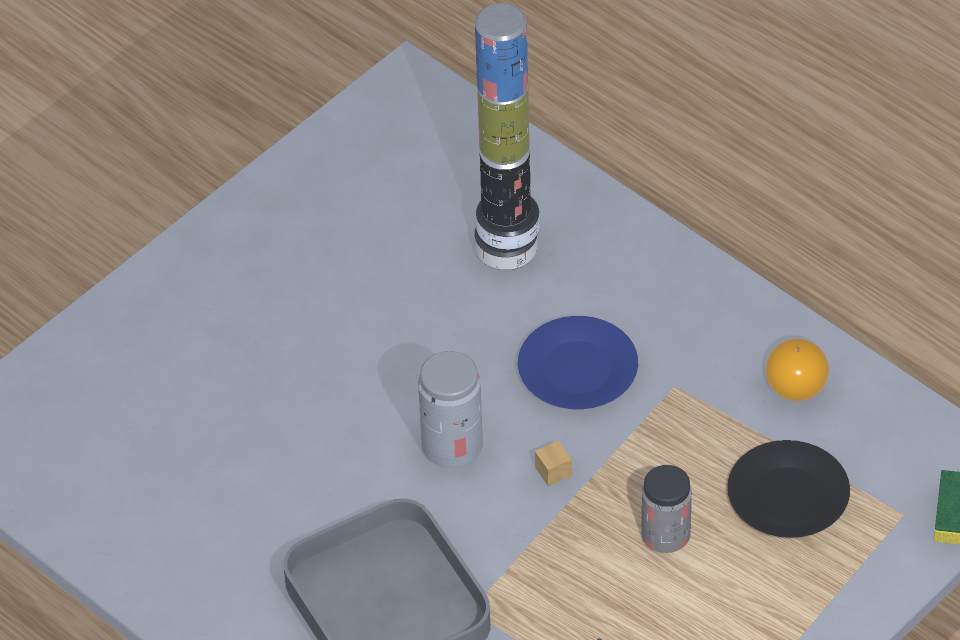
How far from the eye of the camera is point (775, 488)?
511.2 cm

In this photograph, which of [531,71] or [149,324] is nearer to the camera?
[149,324]

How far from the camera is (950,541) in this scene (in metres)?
5.050

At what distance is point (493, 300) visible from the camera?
17.486 ft

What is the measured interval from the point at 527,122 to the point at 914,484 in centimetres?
68.6

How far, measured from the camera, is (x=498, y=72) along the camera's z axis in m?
5.083

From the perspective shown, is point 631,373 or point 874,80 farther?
point 874,80

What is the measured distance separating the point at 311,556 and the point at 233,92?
1.583 m

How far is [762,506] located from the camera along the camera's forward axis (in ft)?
16.714

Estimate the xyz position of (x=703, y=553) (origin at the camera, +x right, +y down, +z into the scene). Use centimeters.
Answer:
(28.3, 29.6, 505.4)

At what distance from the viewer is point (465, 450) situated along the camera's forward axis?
5.124 metres

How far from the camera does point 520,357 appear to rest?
524.7 centimetres

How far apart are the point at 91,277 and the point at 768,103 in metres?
1.128

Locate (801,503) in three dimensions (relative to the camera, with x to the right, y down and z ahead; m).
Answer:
(0.411, 0.235, 5.096)

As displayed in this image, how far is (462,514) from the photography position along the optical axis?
5.103 m

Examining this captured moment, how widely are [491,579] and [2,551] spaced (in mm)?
1125
